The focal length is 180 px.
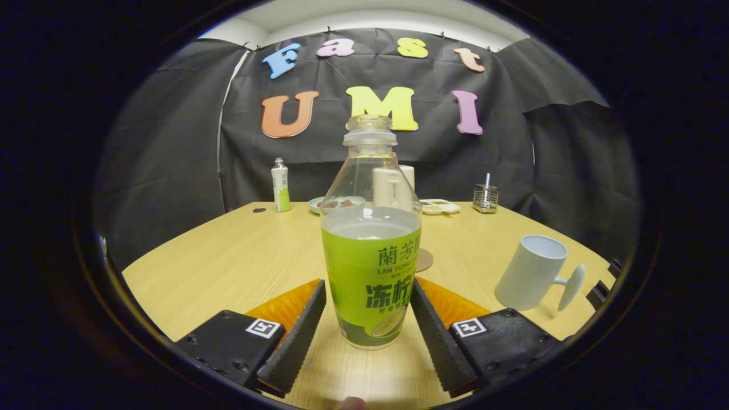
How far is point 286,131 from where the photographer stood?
739mm

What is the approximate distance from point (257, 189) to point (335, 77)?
773mm

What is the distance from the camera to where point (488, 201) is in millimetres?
561

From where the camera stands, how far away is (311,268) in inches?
10.51

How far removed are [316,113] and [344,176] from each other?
83.9 centimetres

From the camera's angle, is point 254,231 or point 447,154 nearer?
point 254,231

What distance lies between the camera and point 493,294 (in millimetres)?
180

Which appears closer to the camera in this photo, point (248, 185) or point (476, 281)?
point (476, 281)

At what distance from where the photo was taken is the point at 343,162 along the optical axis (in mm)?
777

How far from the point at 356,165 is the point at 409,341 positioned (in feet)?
0.61

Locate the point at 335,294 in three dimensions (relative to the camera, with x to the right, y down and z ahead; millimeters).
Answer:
(-23, 66, 110)

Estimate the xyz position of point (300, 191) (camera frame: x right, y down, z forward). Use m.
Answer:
(-0.318, -0.091, 0.806)

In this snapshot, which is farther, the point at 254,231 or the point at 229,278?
the point at 254,231

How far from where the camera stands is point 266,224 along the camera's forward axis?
1.527 ft

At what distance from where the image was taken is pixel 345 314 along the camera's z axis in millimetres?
108

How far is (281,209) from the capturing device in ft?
1.95

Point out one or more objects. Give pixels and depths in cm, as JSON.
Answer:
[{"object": "uncapped juice bottle", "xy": [369, 250], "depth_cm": 9.2}, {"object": "table", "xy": [228, 262], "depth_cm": 24.5}]

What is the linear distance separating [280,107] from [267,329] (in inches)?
39.49
